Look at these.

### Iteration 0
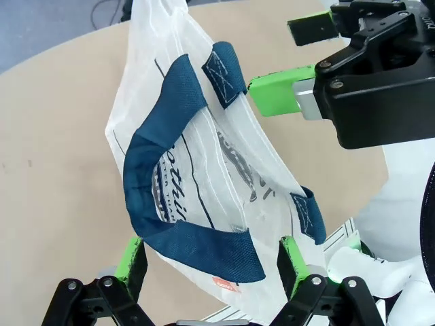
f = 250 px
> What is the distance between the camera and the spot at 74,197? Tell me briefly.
About 0.36 meters from the camera.
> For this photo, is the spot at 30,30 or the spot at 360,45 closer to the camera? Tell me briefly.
The spot at 360,45, by the look of it.

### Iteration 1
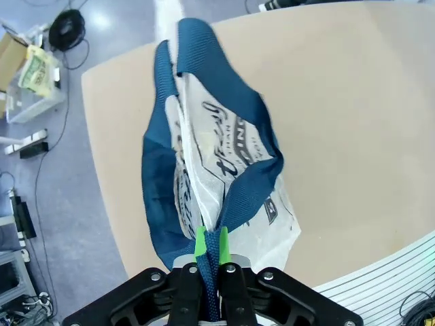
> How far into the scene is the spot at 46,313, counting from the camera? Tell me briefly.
About 1.56 meters from the camera.
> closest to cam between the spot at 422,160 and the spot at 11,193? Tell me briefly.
The spot at 422,160, I think.
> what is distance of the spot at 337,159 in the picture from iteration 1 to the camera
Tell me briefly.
The camera is 0.46 meters from the spot at 337,159 in the picture from iteration 1.
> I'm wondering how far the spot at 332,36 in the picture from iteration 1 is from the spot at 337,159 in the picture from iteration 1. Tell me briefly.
Roughly 0.27 meters in a straight line.
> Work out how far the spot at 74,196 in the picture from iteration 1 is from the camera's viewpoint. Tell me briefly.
1.51 meters, roughly.
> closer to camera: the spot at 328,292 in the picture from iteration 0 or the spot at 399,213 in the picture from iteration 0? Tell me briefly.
The spot at 328,292 in the picture from iteration 0, by the look of it.
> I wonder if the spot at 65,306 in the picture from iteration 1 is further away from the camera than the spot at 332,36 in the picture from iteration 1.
Yes
